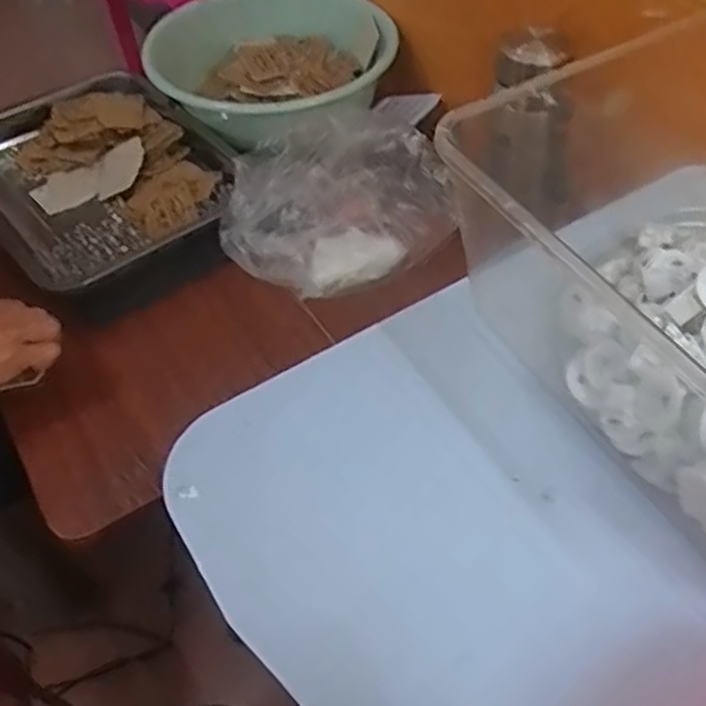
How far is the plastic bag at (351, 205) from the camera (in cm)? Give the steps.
Endpoints: (221, 214), (454, 214)
Real span ≈ 24.8 cm
Span in the image = 454 − 221 = 233 px
Focal length ≈ 730 px
Depth = focal length × real span ÷ span in the image = 730 × 24.8 ÷ 233 = 77.7 cm
